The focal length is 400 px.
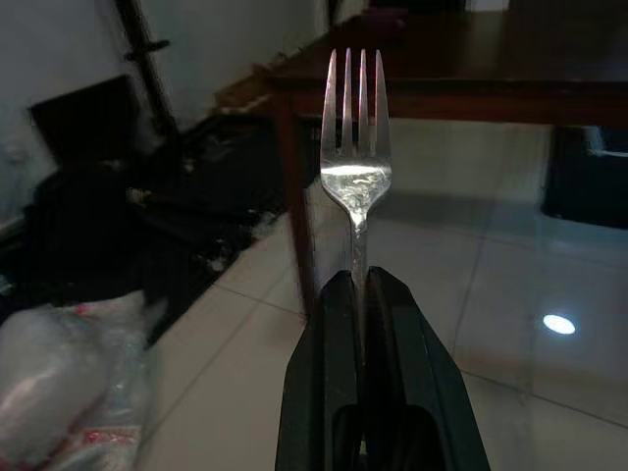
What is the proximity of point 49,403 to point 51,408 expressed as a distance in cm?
1.2

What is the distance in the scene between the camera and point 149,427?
87.3 cm

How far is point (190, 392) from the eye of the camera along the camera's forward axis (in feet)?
3.054

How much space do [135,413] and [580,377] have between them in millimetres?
977

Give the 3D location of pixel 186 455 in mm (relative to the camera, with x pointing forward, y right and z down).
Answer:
(815, -258, 462)

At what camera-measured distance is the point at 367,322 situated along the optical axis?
0.089 meters

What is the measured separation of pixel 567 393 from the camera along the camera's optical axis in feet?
2.775

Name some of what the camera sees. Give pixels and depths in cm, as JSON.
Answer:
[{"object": "silver fork", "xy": [356, 156], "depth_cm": 12.4}]

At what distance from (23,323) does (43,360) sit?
100 mm

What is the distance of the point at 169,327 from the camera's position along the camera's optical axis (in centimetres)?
109.4

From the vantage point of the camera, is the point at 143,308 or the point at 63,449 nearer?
the point at 63,449

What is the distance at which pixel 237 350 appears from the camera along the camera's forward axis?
101.0 centimetres

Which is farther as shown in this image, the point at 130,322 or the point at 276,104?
the point at 130,322

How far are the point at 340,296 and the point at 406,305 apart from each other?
1.4cm

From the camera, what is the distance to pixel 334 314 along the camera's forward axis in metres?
0.082

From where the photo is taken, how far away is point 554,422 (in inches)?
31.70

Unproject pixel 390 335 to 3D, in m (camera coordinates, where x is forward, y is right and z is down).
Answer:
(0.077, 0.015, 0.020)

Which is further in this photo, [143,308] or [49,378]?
[143,308]
